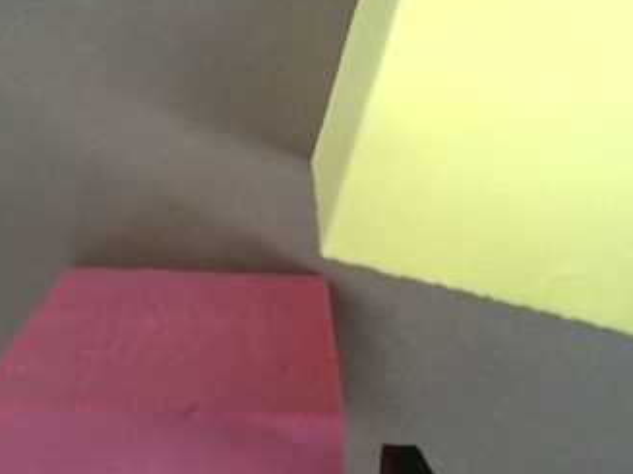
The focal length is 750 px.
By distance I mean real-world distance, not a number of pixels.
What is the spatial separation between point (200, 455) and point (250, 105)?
75 mm

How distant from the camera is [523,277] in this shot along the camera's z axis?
0.11 m

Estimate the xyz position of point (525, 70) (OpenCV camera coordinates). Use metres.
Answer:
(0.026, -0.021, 0.098)

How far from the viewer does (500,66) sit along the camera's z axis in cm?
9.8

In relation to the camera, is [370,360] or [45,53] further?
[370,360]

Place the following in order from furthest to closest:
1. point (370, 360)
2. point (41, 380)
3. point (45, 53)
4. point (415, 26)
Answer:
point (370, 360), point (45, 53), point (41, 380), point (415, 26)

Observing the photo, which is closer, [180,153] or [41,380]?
[41,380]

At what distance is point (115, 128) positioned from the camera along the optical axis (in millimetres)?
159

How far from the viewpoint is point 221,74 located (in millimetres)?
156

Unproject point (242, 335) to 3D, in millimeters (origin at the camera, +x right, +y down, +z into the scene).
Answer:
(-14, 18, 139)

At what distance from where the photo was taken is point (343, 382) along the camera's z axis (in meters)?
0.18

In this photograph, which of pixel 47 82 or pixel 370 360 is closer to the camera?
pixel 47 82

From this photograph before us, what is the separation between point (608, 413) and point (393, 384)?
0.160 ft

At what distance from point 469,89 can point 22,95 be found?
10.2 centimetres

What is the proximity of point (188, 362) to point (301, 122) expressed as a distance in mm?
59

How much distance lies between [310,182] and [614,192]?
0.07 metres

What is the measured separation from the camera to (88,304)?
0.15 meters

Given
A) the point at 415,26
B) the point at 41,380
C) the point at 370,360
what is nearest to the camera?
the point at 415,26

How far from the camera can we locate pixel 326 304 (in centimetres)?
15.6

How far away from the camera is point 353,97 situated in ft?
0.39

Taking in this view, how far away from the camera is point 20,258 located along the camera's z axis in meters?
0.17

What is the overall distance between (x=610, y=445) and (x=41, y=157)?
0.479 ft

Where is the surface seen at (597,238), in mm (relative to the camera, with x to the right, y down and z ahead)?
(37, 0, 106)
